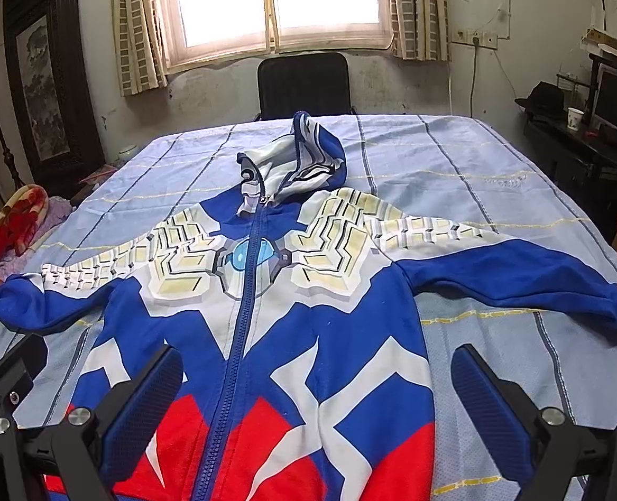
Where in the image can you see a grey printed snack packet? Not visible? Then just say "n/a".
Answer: n/a
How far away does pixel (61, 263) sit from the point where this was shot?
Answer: roughly 41.8 cm
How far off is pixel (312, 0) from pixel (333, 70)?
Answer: roughly 38.1 cm
